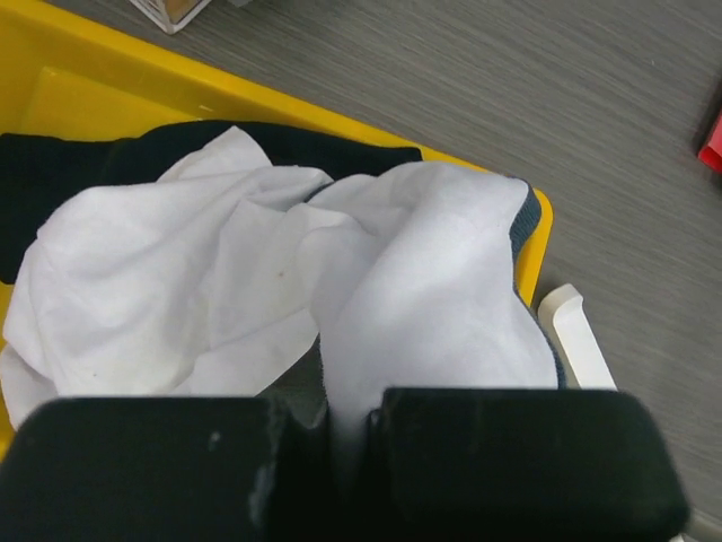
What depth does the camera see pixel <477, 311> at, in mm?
103 mm
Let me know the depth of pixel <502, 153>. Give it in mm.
359 mm
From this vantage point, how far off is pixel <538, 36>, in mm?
369 mm
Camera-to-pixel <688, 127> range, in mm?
393 mm
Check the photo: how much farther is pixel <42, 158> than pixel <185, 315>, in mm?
91 mm
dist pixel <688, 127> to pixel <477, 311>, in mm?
417 mm
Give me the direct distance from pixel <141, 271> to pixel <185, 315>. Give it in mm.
27 mm
